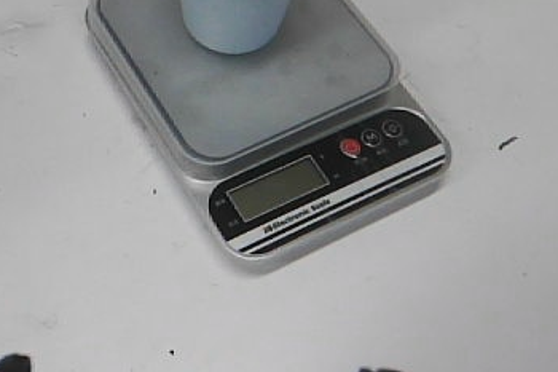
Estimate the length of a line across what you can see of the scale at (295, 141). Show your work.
Physical size: about 14.3 cm
Edges: (163, 149), (366, 26)
Apparent size = sqrt((366 - 163)^2 + (149 - 26)^2) = 237 px
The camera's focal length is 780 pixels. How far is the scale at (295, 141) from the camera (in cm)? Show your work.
Distance from the camera = focal length * physical size / apparent size = 780 * 14.3 / 237 = 47.1 cm
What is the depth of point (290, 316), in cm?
41.0
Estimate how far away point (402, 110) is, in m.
0.451
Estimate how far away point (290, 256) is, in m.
0.424
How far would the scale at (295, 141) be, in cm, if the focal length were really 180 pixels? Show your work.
Distance from the camera = focal length * physical size / apparent size = 180 * 14.3 / 237 = 10.9 cm
